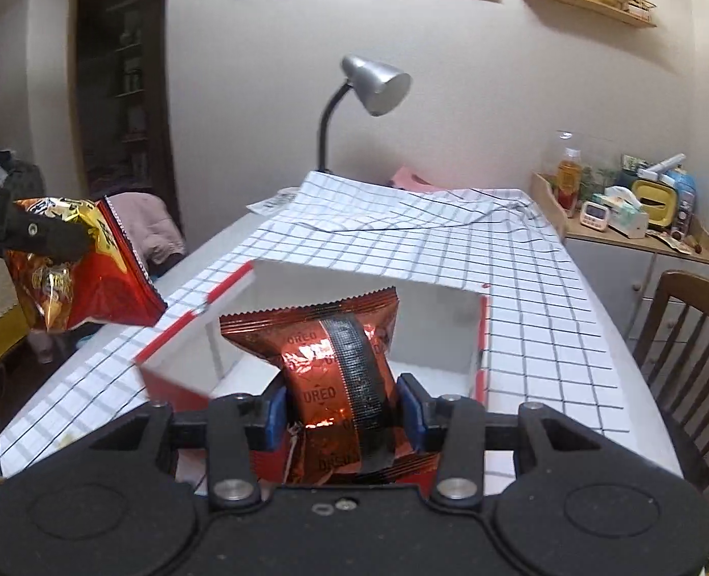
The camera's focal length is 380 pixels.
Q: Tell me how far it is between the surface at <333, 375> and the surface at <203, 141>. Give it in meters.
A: 1.335m.
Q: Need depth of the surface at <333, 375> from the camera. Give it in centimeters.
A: 12.3cm.
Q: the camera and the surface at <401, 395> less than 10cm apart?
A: No.
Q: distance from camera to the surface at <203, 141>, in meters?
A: 1.214m.
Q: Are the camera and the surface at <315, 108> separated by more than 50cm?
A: Yes.
